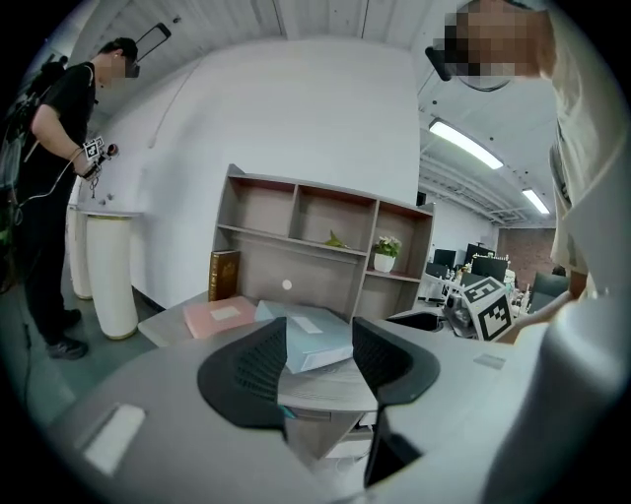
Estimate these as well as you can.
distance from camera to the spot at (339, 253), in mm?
655 millimeters.
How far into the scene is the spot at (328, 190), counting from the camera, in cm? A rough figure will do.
54 centimeters.
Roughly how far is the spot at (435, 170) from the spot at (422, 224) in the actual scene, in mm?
2580 millimeters.
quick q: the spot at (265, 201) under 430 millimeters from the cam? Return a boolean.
False
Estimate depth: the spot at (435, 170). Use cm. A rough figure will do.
208 centimeters.
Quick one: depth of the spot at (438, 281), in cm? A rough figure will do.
237 centimeters.
